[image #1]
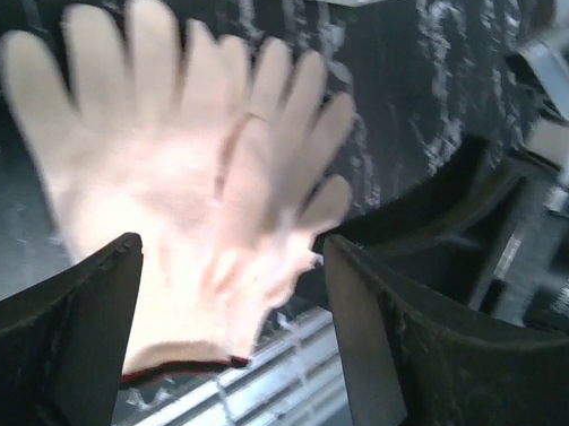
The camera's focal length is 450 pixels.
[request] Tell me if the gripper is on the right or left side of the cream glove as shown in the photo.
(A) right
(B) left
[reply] A
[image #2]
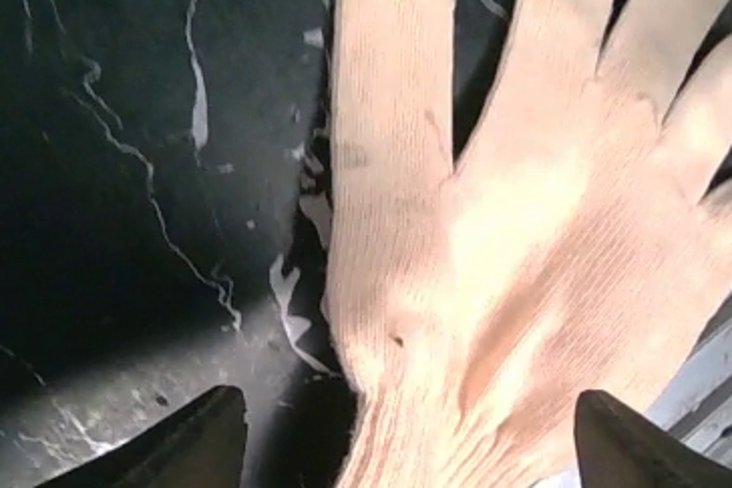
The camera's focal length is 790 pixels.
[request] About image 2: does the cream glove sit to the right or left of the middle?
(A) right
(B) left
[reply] A
